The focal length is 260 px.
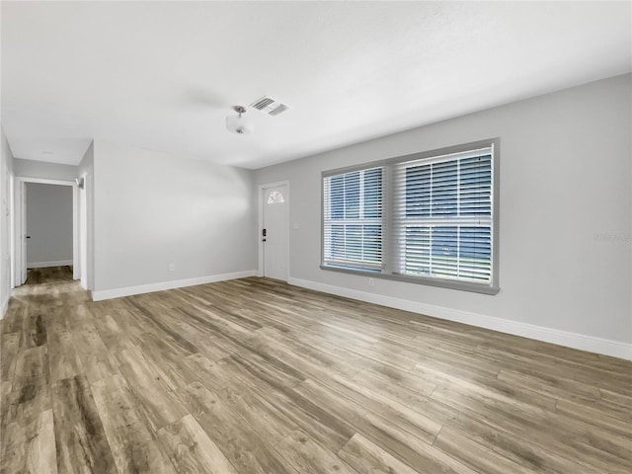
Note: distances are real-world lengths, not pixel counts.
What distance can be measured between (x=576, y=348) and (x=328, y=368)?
2.36 m

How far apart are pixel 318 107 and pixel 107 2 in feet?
6.09

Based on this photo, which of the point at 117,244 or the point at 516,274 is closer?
the point at 516,274

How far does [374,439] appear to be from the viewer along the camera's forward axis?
141 cm

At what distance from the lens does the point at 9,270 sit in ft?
13.6

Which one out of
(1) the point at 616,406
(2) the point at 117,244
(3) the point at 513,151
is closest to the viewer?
(1) the point at 616,406

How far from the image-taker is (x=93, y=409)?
163cm

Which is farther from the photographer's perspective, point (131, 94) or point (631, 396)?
point (131, 94)

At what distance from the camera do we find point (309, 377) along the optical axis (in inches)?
78.7

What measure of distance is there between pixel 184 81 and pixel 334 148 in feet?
8.38

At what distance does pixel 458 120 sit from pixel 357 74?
1.58 metres

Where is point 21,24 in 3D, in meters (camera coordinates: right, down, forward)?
(-1.92, -1.38, 1.69)

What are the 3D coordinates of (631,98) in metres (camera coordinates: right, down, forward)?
(2.69, -1.18, 2.21)

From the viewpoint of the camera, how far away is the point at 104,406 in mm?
1666

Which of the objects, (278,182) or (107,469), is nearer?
(107,469)

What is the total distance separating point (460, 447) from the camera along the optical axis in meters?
1.36

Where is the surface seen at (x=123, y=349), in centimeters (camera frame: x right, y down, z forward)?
(-182, 106, 246)

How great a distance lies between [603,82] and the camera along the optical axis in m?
2.32

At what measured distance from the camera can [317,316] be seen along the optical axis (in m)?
3.36

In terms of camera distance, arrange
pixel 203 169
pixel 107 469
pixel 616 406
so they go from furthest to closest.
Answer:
pixel 203 169 → pixel 616 406 → pixel 107 469

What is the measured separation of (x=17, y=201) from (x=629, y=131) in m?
8.79

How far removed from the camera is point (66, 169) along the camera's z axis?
18.1 feet

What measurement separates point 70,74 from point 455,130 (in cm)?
390
